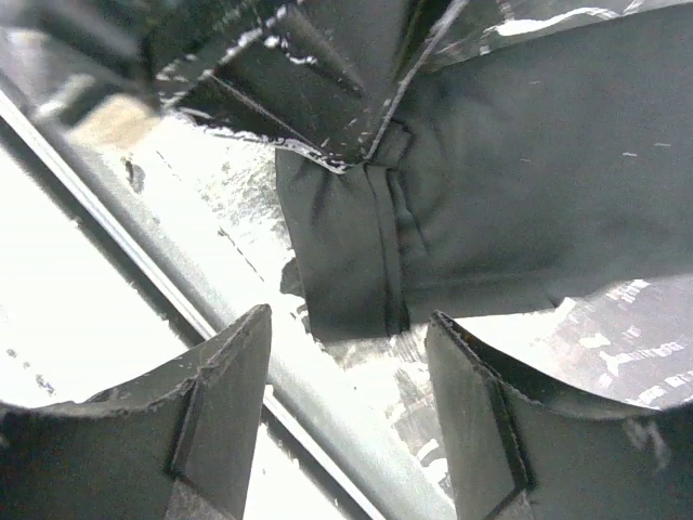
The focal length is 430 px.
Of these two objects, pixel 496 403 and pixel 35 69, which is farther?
pixel 496 403

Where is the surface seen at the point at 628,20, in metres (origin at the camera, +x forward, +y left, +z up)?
(0.131, -0.087, 0.077)

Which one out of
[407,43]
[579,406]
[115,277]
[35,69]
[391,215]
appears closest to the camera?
[35,69]

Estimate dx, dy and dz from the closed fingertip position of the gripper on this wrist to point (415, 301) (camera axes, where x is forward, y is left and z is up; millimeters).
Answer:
(9, -26, 6)

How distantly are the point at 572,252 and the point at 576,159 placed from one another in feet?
0.110

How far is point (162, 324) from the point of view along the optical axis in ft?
0.562

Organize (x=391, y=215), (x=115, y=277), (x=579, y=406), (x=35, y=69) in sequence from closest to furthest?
(x=35, y=69)
(x=579, y=406)
(x=391, y=215)
(x=115, y=277)

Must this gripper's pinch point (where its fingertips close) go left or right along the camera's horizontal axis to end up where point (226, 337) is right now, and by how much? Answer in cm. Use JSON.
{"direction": "left", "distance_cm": 3.2}

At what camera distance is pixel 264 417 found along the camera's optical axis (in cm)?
18.6

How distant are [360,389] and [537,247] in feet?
0.294

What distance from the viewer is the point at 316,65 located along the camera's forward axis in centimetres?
8.3

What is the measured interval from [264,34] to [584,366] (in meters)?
0.168

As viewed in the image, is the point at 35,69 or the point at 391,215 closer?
the point at 35,69

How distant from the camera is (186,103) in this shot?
7.3 cm

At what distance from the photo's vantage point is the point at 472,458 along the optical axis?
9.4 cm

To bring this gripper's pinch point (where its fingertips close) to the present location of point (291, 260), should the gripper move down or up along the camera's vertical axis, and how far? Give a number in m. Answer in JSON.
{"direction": "up", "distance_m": 0.021}

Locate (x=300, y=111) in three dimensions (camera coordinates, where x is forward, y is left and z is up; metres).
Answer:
(0.098, 0.012, 0.036)

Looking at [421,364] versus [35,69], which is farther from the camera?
[421,364]

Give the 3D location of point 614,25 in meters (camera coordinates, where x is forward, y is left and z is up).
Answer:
(0.132, -0.083, 0.075)

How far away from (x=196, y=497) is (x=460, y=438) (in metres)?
0.061

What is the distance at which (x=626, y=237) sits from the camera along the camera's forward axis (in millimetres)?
152

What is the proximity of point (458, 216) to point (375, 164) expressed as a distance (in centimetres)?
3.5

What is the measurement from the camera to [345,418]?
0.198 metres

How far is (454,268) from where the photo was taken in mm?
154

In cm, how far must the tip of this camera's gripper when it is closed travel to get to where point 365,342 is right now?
2.6

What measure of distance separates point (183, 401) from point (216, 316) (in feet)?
0.382

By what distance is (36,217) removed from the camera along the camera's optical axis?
16.0cm
